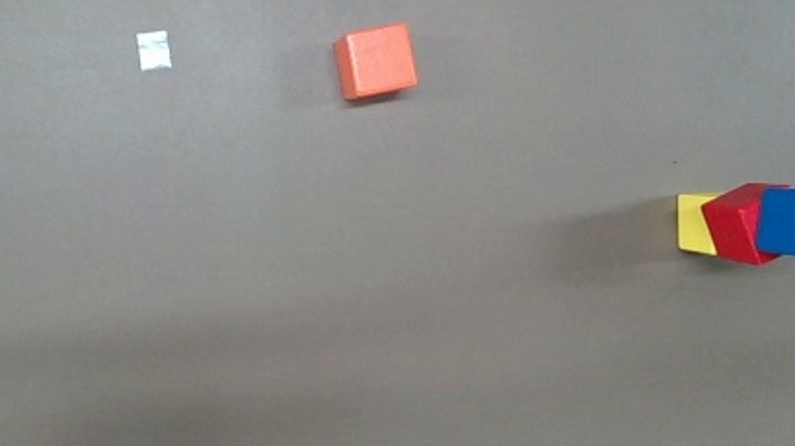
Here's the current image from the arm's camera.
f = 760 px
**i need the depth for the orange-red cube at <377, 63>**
I'd say 57.9 cm.

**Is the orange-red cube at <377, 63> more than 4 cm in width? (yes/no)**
yes

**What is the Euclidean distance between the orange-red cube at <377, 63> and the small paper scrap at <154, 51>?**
Straight line: 17.9 cm.

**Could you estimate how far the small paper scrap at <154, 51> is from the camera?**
It's about 61.0 cm away.

